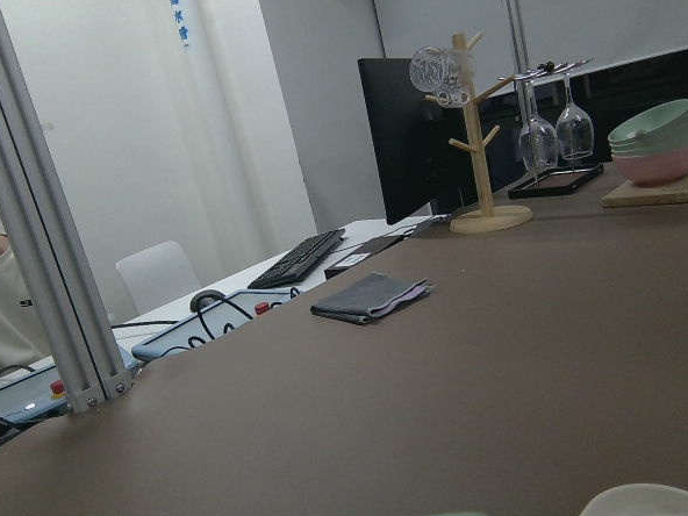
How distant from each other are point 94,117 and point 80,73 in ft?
0.641

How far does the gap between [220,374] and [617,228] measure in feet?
1.930

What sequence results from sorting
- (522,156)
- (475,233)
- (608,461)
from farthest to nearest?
(522,156), (475,233), (608,461)

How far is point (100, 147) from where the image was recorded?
244.3 cm

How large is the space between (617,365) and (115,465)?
0.431m

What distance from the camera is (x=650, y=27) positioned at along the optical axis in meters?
2.060

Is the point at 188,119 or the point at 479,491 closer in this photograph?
the point at 479,491

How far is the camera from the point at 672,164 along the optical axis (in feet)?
2.849

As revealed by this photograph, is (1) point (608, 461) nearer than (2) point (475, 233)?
Yes

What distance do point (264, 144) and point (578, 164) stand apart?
1.663 m

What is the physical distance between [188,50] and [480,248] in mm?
2224

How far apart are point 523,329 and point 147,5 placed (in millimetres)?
2645

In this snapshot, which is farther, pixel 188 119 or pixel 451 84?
pixel 188 119

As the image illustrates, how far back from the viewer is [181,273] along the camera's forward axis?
2.356m

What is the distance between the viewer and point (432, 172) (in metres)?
1.199

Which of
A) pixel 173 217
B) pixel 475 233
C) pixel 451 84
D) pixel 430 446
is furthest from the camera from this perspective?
pixel 173 217

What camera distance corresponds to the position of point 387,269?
869mm

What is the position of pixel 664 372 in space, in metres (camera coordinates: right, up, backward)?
(0.243, -0.087, -0.413)

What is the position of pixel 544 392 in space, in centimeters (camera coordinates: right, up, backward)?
(15.7, -10.5, -42.5)

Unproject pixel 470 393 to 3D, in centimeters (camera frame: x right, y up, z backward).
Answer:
(10.4, -11.2, -44.9)

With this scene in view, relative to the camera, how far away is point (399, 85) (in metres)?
1.088

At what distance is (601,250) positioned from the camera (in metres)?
0.708

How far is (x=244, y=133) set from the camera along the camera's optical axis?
2625 mm
